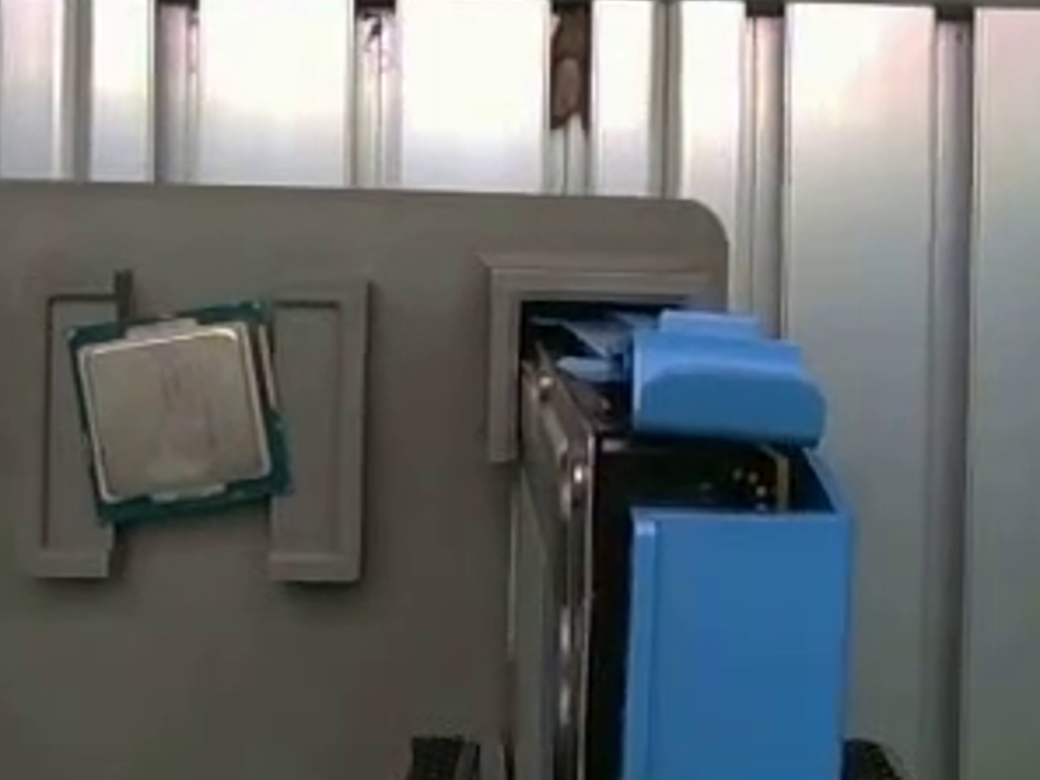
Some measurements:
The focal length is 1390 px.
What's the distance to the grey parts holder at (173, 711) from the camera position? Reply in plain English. The camera depth at the grey parts holder at (173, 711) is 0.270 m.
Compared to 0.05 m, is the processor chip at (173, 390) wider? no
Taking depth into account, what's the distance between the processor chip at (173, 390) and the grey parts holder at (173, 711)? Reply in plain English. Taking depth into account, the processor chip at (173, 390) and the grey parts holder at (173, 711) are 0.066 m apart.
